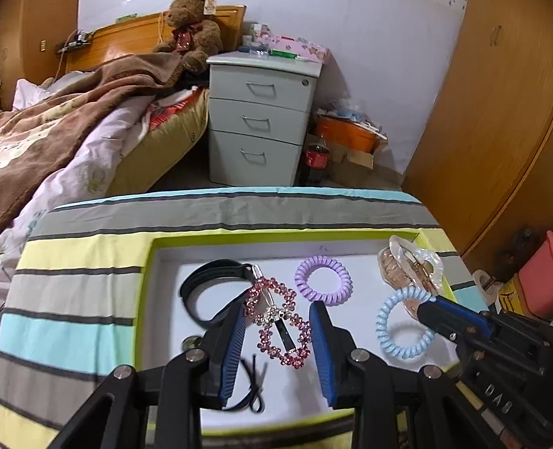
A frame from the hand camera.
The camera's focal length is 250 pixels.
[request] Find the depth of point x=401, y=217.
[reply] 319 millimeters.
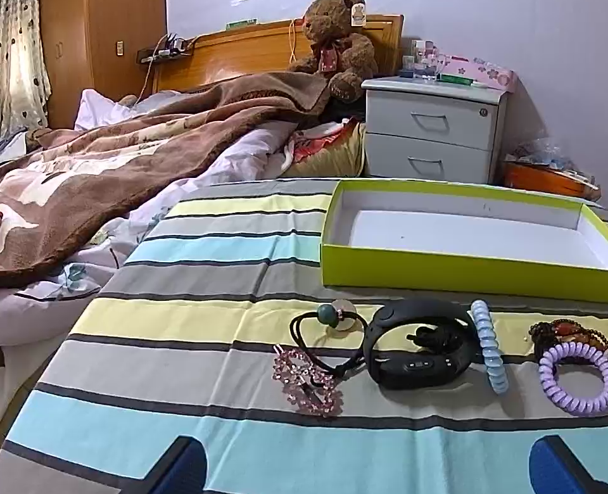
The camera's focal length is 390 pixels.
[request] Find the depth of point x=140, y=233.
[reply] 597 millimeters.
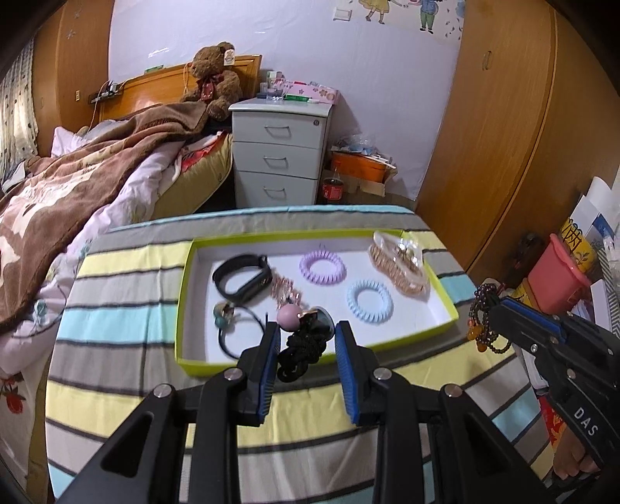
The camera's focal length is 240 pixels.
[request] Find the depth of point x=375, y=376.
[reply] 76 millimeters.
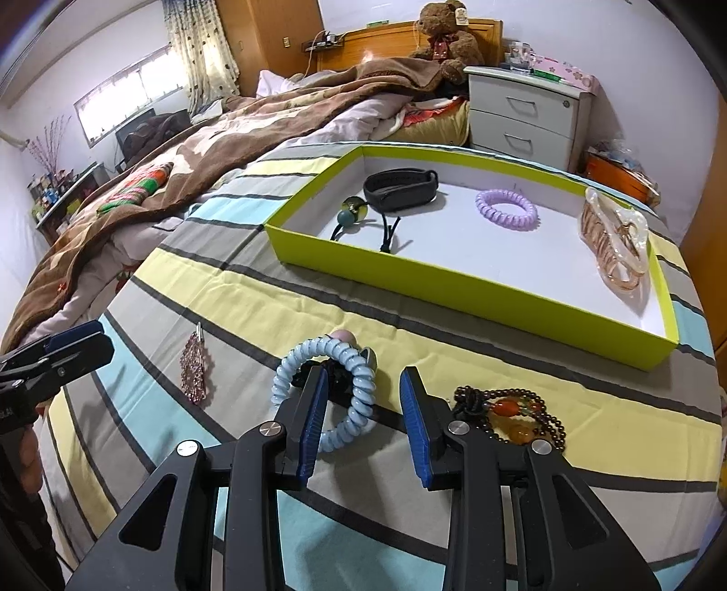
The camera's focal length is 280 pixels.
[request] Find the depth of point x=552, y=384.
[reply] 115 millimeters.
